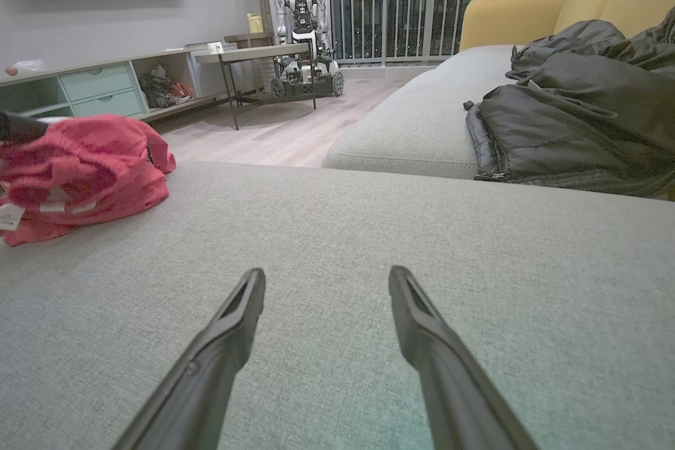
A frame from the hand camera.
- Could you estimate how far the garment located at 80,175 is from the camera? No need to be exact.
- 28 centimeters.
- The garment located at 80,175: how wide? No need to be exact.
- 10 centimeters.
